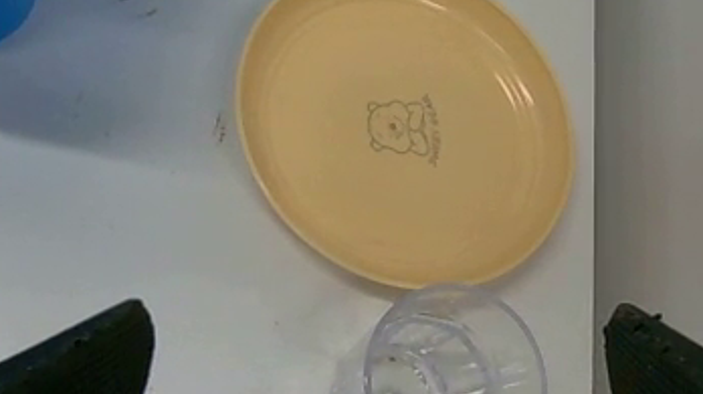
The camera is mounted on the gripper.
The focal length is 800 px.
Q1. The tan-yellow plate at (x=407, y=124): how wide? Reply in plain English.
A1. Measured across, the tan-yellow plate at (x=407, y=124) comes to 7.8in.

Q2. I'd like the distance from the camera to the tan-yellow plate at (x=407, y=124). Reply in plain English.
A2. From where the picture was taken, the tan-yellow plate at (x=407, y=124) is about 18.1in away.

